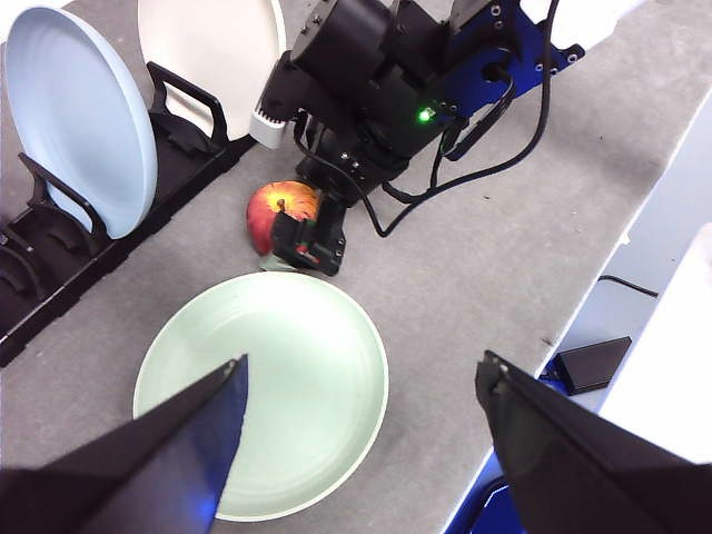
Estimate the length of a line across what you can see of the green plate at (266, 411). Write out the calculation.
Real span ≈ 19.9 cm
Edge pixels: (195, 298), (345, 481)
Span in the image = √((345 - 195)² + (481 - 298)²) = 237 px
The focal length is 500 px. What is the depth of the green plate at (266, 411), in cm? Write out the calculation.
Depth = focal length · real span / span in the image = 500 · 19.9 / 237 = 42.0 cm
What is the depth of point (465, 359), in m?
0.434
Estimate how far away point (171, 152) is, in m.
0.549
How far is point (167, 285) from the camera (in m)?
0.482
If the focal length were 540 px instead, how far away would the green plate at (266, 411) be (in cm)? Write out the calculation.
Depth = focal length · real span / span in the image = 540 · 19.9 / 237 = 45.3 cm
